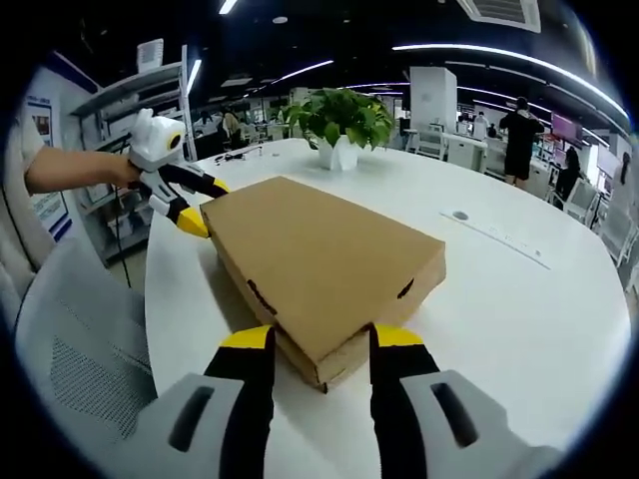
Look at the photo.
From this vantage point, how far off is the spot at (467, 206)? Answer in a sentence.
=> It's roughly 44.0 cm from the lens.
Is the spot at (411, 82) nearer the camera than the spot at (346, 193) is? True or false?
=> False.
Which is at less depth: the spot at (160, 340) or the spot at (396, 135)? Answer in a sentence.
=> The spot at (160, 340) is closer to the camera.
Say the depth of the spot at (243, 75). Tell me briefly.
=> Somewhere near 441.1 cm.
How far away from the viewer does the spot at (240, 278) sit? Tell me briefly.
=> About 15.9 cm from the camera.
Can you measure the spot at (396, 135) to the spot at (160, 340)? Tell me briefly.
=> Just about 523.4 cm.
